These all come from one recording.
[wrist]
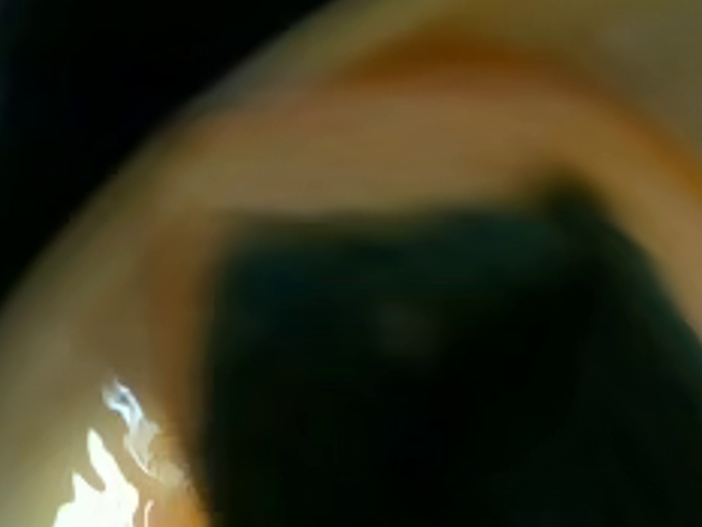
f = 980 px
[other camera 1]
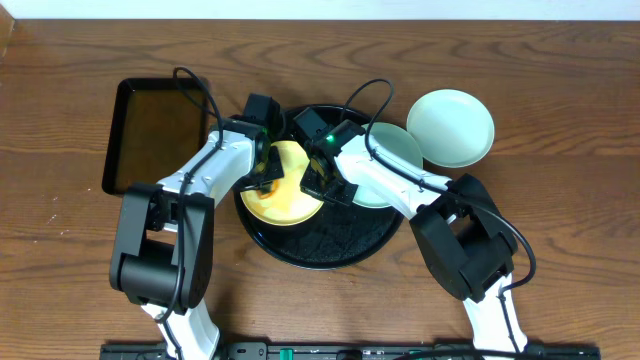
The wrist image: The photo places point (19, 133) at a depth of 0.089 m.
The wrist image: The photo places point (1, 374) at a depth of 0.096 m.
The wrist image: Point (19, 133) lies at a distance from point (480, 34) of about 0.043 m.
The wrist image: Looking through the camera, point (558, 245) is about 0.084 m away.
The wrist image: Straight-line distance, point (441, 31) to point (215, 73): 0.020 m.
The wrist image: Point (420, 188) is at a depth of 0.082 m.
